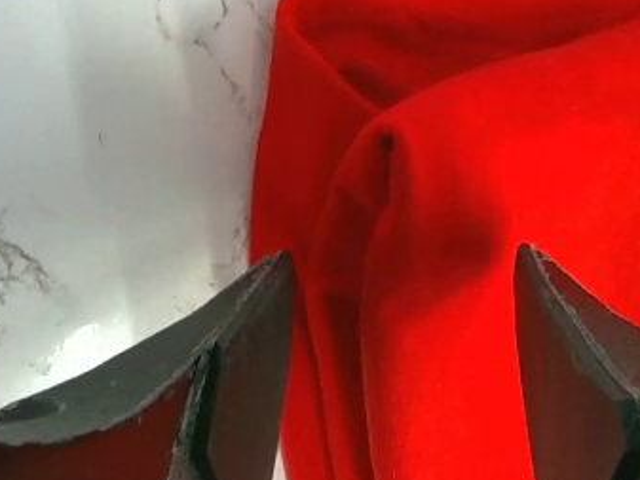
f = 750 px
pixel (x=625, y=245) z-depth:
21.4 cm
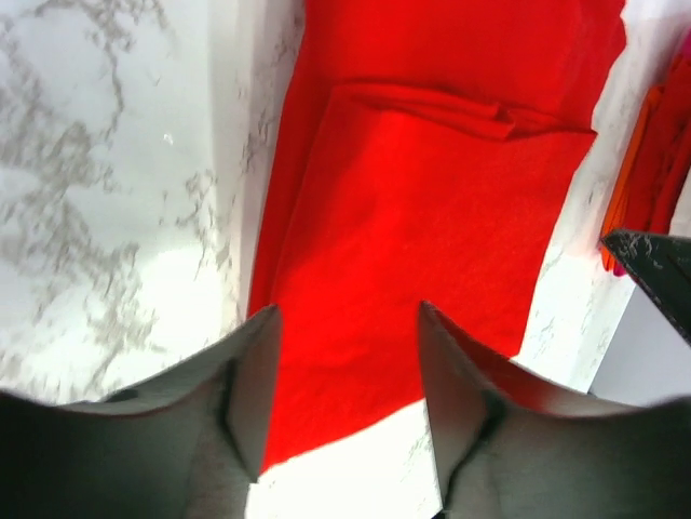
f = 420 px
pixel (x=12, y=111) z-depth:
11.6 cm
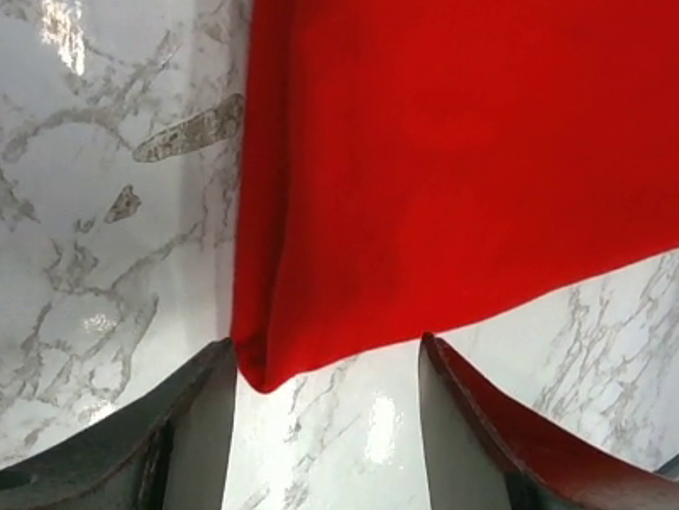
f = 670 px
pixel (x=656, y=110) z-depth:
22.9 cm
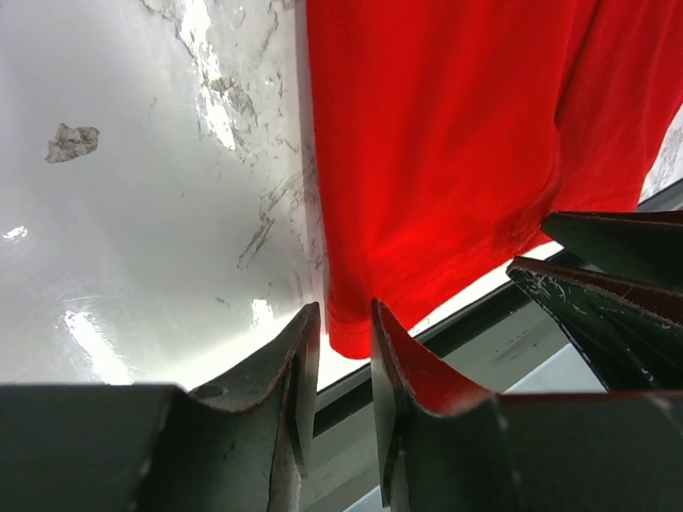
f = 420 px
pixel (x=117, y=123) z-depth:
8.9 cm
